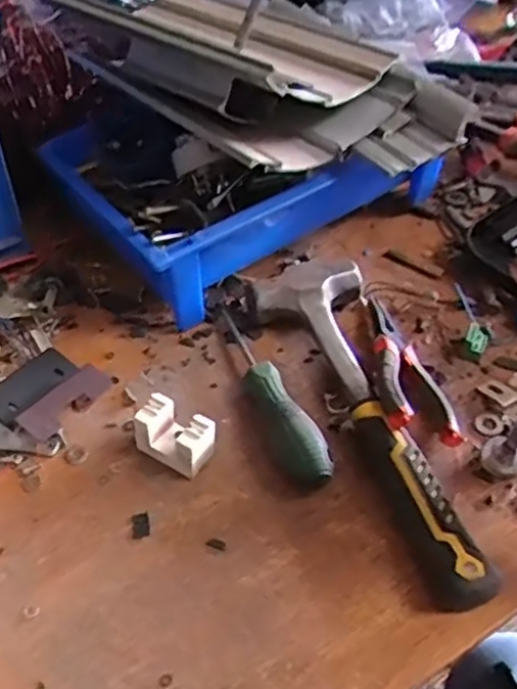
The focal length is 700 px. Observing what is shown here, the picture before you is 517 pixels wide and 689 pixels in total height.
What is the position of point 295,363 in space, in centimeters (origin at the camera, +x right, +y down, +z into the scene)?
(2.8, 1.7, 56.5)

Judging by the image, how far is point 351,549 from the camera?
0.454 m

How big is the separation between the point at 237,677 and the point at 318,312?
0.947 ft

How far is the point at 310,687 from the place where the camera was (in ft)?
1.294

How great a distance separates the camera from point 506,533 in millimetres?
473

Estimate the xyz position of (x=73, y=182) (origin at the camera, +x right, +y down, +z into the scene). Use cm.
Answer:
(-15.9, -13.7, 60.3)

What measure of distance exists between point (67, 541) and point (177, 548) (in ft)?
0.246

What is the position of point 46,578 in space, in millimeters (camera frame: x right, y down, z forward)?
(-138, 152, 430)

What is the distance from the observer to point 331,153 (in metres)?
0.563

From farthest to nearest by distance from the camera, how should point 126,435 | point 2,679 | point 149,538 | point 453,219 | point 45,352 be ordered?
point 453,219 > point 45,352 > point 126,435 > point 149,538 > point 2,679

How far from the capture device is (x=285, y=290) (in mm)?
575

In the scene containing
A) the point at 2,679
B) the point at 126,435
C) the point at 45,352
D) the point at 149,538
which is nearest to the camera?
the point at 2,679

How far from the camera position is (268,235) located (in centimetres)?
64.2

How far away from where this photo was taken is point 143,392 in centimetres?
54.4

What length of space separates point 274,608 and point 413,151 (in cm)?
35.4

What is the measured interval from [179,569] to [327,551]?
0.097 metres

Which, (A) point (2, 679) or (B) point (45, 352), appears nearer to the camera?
(A) point (2, 679)

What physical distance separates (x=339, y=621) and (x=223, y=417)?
174mm

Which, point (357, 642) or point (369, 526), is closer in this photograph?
point (357, 642)

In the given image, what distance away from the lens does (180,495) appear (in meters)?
0.481

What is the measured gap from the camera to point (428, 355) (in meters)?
0.574

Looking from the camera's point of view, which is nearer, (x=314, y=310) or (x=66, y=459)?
(x=66, y=459)

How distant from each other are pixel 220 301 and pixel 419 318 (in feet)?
0.538
